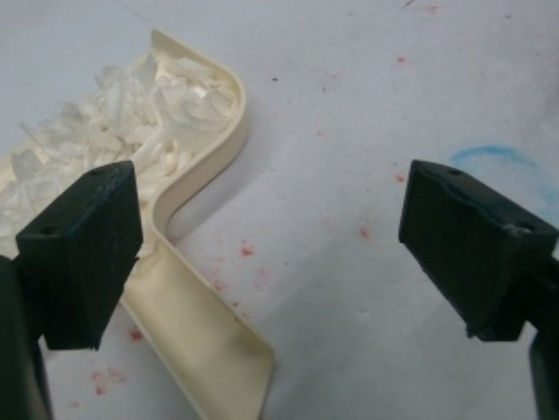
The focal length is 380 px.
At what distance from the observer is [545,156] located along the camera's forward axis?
0.513 feet

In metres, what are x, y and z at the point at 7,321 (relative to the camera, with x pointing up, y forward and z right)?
(-0.017, 0.056, -0.042)

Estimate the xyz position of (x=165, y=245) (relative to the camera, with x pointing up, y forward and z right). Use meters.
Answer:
(-0.014, 0.148, -0.046)

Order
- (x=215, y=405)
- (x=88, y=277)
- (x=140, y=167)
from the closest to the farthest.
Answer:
(x=88, y=277)
(x=215, y=405)
(x=140, y=167)

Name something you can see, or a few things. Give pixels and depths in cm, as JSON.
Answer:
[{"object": "white shreds", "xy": [117, 112], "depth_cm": 15.9}]

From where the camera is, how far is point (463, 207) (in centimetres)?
8.5

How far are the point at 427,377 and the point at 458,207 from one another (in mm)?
62

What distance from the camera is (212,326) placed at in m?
0.134

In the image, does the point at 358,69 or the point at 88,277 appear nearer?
the point at 88,277

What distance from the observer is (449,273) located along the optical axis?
0.297 ft

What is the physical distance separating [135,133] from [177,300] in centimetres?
7.5

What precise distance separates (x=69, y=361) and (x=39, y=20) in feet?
0.816

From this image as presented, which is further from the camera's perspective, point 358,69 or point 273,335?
point 358,69

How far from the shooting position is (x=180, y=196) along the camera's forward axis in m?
0.156

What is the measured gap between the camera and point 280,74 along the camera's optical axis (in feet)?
0.652

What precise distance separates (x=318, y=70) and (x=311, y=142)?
0.048 meters

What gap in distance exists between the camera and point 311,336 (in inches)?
5.10

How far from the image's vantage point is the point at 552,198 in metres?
0.147
